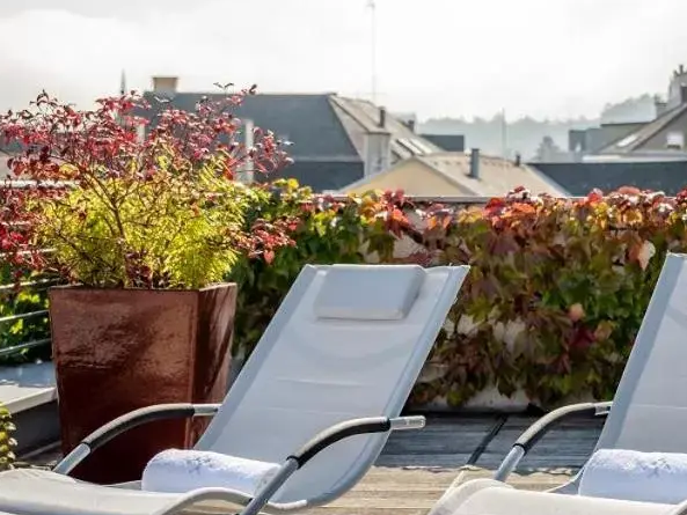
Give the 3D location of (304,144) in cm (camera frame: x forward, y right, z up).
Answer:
(4507, -104, 300)

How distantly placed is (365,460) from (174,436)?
134 centimetres

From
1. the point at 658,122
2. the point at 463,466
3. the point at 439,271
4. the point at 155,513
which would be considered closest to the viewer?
the point at 658,122

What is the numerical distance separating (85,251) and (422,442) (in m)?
1.90

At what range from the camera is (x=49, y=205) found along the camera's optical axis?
5.76m

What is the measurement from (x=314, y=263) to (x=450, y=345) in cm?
72

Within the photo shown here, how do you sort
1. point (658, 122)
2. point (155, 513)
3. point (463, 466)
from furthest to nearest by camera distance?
point (463, 466) > point (155, 513) > point (658, 122)

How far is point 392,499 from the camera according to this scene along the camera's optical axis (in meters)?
5.64

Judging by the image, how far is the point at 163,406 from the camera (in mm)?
4657

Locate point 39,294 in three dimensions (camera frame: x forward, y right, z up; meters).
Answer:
(7.37, -1.32, -0.16)

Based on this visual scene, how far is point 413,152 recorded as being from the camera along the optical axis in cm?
4572

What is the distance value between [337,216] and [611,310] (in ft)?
4.30

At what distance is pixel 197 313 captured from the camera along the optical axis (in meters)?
5.58

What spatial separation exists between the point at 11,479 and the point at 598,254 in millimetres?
4053

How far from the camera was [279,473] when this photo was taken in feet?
12.7

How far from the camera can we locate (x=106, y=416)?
220 inches

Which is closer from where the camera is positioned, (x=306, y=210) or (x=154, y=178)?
(x=154, y=178)

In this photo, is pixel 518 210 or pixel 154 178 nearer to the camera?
pixel 154 178

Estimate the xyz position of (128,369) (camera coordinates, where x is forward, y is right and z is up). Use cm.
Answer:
(555, -71, -37)

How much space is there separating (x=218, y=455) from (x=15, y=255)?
1.59 meters

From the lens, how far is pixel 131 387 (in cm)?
555

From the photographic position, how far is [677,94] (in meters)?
0.50
